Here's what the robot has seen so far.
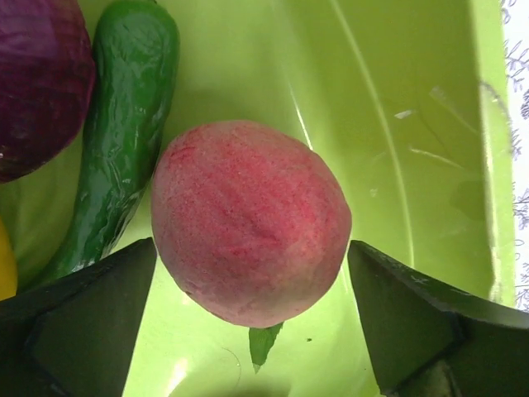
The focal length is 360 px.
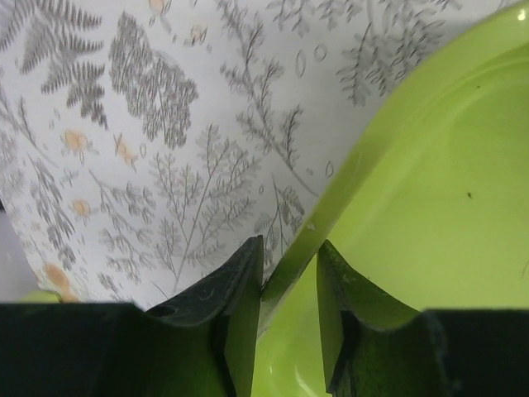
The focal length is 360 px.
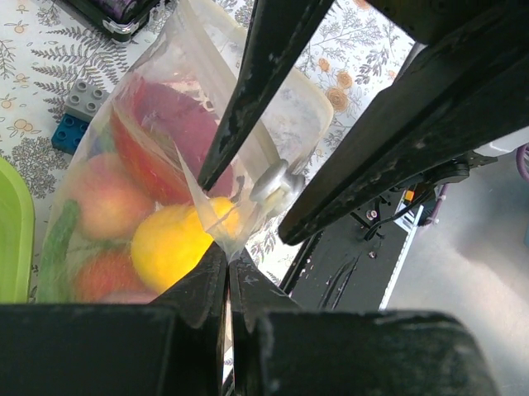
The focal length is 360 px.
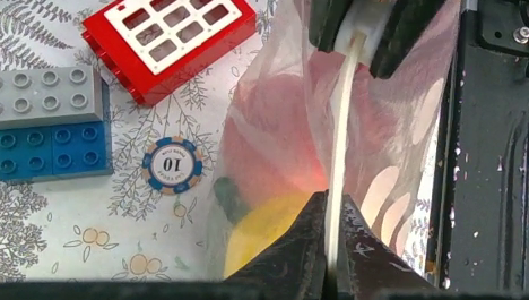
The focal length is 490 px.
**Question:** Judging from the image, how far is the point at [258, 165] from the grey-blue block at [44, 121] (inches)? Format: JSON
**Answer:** {"result_in": 7}

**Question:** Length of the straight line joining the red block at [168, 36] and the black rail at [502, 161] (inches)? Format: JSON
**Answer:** {"result_in": 10}

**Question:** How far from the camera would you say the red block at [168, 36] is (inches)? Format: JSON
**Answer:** {"result_in": 13}

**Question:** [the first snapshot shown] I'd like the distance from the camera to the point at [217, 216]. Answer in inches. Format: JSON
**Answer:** {"result_in": 4}

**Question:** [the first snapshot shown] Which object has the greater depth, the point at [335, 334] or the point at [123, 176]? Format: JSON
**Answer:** {"result": "point at [335, 334]"}

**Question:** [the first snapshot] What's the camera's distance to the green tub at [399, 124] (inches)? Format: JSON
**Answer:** {"result_in": 5}

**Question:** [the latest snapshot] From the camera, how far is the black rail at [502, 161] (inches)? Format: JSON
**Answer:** {"result_in": 14}

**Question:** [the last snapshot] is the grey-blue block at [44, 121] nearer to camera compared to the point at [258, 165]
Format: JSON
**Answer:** {"result": false}

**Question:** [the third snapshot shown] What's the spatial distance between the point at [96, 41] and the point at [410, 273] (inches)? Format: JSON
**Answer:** {"result_in": 20}

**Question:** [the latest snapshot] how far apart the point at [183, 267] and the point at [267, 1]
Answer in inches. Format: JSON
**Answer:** {"result_in": 8}

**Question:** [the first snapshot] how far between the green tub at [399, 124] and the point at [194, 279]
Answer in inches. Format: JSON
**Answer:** {"result_in": 3}

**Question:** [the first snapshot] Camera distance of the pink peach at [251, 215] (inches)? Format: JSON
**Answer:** {"result_in": 4}

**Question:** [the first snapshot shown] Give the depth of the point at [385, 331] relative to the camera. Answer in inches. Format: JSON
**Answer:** {"result_in": 4}

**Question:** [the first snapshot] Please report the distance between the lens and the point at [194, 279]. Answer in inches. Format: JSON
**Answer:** {"result_in": 4}

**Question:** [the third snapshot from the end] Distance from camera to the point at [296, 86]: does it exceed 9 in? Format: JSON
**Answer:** {"result": false}

